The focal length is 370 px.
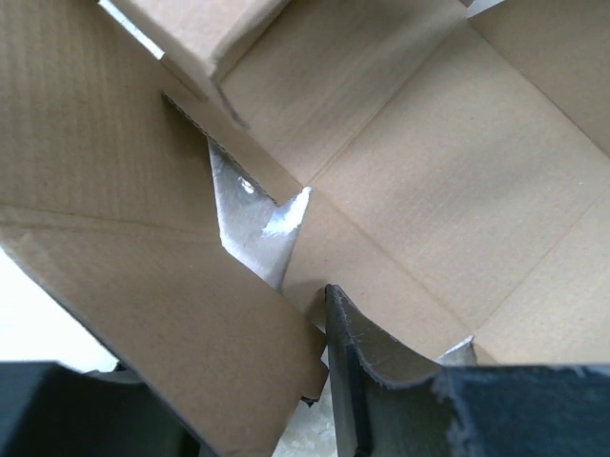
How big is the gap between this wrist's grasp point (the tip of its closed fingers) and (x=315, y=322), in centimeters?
2.4

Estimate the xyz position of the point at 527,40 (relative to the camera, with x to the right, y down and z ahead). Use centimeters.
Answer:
(9.6, -8.5, 16.2)

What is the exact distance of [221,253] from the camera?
0.141 m

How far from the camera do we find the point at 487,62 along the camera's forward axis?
17.0 centimetres

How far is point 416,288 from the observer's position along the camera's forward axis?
167 mm

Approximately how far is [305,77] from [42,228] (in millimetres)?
131

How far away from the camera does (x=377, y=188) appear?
6.56 inches

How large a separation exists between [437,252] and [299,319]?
0.227 ft

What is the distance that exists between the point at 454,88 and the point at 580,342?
132mm

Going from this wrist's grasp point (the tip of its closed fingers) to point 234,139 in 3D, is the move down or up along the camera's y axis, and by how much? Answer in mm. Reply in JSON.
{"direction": "up", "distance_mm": 65}

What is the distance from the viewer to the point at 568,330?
0.171m

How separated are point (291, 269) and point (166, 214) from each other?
6.8 cm

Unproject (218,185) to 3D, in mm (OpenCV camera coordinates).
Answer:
(-40, -20, 163)

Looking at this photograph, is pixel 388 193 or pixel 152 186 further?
pixel 388 193

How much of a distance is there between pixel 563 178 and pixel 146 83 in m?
0.181

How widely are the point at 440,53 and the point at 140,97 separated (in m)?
0.131

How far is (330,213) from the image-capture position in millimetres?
165

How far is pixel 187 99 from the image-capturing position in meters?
0.150

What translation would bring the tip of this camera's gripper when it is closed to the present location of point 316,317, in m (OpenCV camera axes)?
(0.011, 0.014, 0.016)

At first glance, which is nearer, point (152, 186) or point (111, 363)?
point (152, 186)

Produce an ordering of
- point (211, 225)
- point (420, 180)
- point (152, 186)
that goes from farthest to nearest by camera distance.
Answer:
point (420, 180), point (211, 225), point (152, 186)

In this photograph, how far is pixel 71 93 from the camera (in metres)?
0.080

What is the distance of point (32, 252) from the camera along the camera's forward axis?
0.056 m

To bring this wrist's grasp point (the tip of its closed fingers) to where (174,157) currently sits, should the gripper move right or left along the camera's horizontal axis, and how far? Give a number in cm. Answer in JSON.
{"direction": "left", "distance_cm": 3.9}

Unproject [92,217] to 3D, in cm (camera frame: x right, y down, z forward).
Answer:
(-4.4, -0.3, 7.5)

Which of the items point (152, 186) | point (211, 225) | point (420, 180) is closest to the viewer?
point (152, 186)
